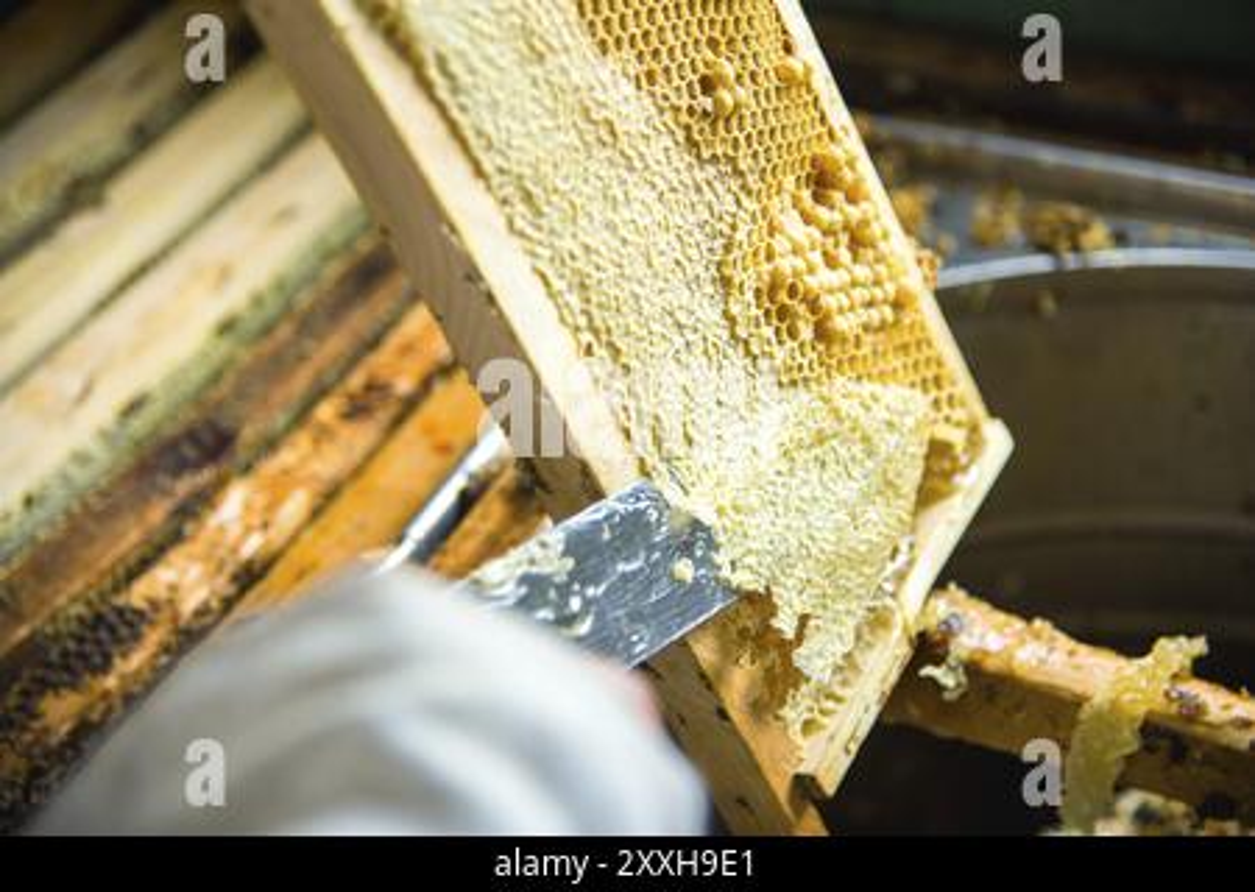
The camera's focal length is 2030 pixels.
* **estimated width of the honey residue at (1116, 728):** 0.025 m
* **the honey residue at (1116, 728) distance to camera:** 0.761 m
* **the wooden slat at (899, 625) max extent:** 0.154 m
